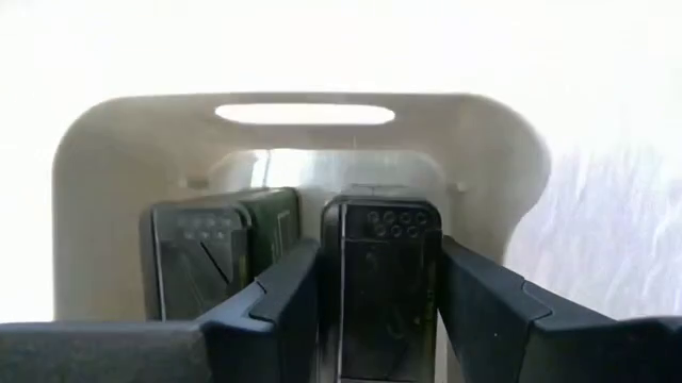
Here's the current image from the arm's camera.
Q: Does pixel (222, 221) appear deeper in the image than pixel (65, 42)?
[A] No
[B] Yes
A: [A]
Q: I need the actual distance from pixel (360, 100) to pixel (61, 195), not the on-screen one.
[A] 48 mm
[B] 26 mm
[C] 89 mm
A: [C]
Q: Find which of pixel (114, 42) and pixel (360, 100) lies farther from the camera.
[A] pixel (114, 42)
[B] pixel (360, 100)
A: [A]
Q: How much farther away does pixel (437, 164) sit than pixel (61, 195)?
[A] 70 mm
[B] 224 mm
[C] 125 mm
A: [A]
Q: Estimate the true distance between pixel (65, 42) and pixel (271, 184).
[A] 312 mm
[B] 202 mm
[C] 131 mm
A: [C]
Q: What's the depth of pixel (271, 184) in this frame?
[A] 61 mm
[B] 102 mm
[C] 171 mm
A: [C]
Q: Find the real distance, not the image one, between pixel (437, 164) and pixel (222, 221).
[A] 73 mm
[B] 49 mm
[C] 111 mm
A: [C]
